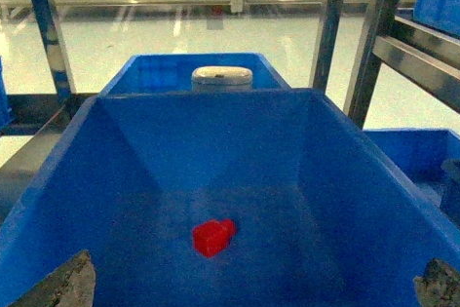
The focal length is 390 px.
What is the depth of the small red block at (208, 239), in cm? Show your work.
Actual size ~ 6.7 cm
Endpoints: (193, 247), (236, 225)
Size in the image = sqrt((236 - 193)**2 + (247 - 225)**2) = 48 px
Depth = focal length * actual size / size in the image = 390 * 6.7 / 48 = 54.4 cm
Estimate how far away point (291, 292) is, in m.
0.473
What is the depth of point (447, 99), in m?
0.661
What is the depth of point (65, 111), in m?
0.998
